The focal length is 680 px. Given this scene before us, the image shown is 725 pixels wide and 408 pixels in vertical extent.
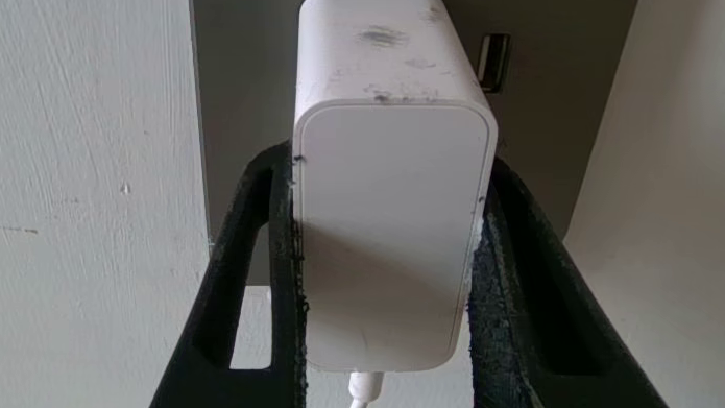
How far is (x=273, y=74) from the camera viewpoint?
0.141m

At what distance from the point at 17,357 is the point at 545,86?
0.167 m

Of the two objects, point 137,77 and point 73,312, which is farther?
point 73,312

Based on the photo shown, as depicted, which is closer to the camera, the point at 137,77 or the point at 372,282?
the point at 372,282

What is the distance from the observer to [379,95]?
0.323 feet

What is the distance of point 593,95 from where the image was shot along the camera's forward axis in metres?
0.149

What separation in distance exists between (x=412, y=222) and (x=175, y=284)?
9.7 cm

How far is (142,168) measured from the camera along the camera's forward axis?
161 millimetres

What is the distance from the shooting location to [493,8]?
0.445 ft

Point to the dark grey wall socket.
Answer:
(258,21)

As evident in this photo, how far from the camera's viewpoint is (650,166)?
17.1 cm

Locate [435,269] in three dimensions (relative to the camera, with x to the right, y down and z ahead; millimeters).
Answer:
(12, 11, 116)

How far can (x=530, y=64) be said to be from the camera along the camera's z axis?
0.471 ft

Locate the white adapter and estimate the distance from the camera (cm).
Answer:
[392,228], 11.0 cm

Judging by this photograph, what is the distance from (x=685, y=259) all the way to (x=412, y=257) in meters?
0.111

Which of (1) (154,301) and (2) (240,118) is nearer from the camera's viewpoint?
(2) (240,118)

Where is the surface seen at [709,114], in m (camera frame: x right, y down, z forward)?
(0.081, -0.021, 0.163)

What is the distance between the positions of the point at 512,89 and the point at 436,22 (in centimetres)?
3.4

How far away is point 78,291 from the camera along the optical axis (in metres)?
0.183
